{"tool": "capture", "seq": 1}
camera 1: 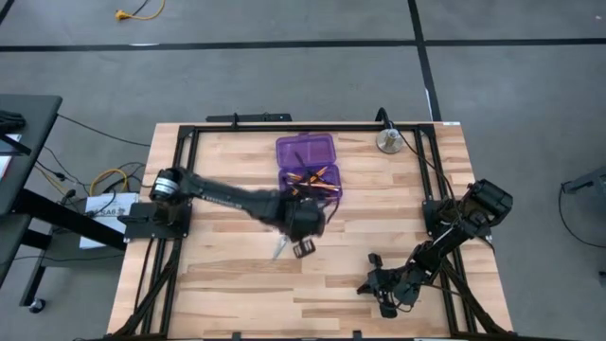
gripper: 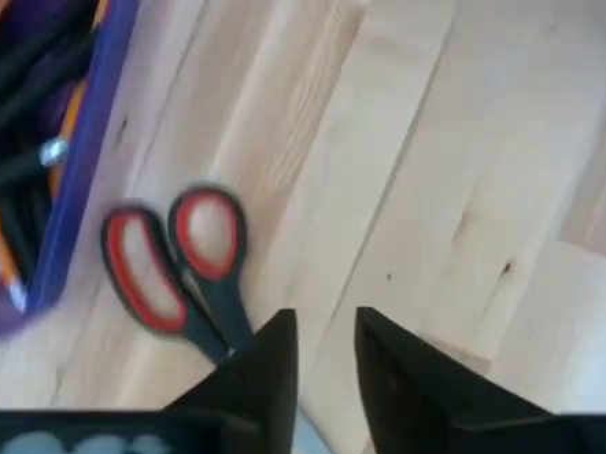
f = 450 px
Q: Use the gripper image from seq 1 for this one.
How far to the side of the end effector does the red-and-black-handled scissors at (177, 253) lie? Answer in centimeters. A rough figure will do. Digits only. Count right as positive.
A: -7
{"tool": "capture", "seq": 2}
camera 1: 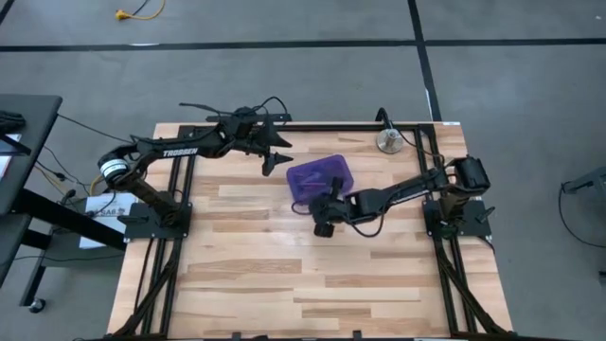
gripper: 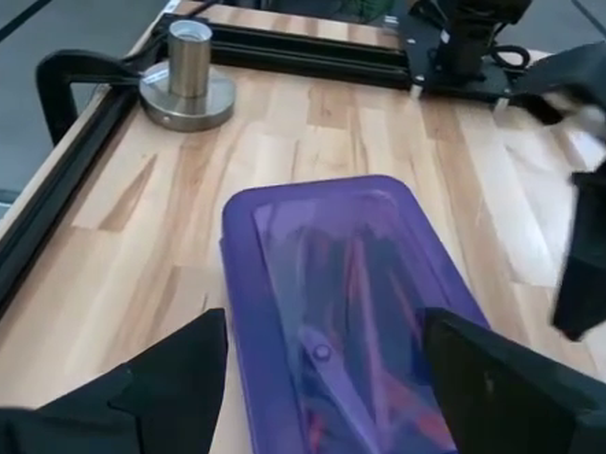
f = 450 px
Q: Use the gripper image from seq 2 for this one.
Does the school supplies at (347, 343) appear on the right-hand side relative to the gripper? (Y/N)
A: Y
